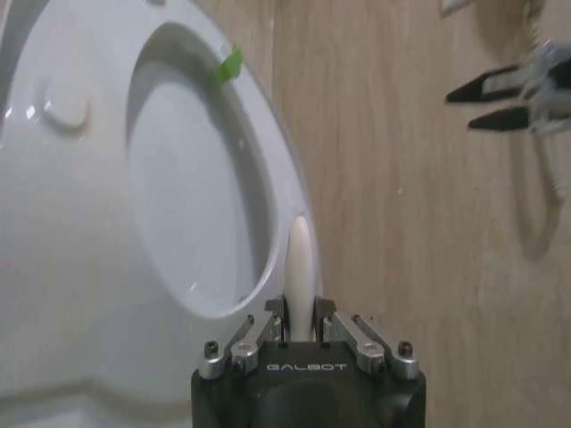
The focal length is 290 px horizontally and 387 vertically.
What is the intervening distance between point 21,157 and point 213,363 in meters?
0.184

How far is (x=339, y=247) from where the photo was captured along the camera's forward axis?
800mm

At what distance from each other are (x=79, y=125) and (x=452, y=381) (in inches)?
27.04

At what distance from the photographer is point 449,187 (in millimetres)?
649

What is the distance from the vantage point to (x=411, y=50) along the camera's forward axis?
762mm

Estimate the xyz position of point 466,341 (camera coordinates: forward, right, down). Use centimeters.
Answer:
(58.2, 36.1, 18.7)

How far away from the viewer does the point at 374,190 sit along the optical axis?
763 millimetres

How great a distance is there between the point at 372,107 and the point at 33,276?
0.779 meters

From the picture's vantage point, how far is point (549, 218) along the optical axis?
1.746 feet

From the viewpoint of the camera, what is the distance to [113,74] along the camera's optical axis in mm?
275

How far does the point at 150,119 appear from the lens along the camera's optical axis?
0.372 m

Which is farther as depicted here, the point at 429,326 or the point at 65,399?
the point at 429,326

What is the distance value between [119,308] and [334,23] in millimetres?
933

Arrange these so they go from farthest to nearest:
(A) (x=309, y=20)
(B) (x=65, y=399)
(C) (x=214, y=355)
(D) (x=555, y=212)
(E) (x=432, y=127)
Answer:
(A) (x=309, y=20), (E) (x=432, y=127), (D) (x=555, y=212), (B) (x=65, y=399), (C) (x=214, y=355)

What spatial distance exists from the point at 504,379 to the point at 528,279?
147 millimetres

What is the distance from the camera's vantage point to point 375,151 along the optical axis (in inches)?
30.72

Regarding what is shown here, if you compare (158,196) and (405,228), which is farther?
(405,228)

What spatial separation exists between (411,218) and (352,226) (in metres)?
0.154

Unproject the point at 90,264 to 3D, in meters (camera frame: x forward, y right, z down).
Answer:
(0.225, -0.154, 0.027)

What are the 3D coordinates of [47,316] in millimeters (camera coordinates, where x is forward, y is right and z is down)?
(209, -174, 53)

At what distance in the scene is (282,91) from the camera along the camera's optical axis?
3.403 feet

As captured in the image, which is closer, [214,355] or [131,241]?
[214,355]

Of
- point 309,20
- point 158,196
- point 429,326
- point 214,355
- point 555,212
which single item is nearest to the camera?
point 214,355
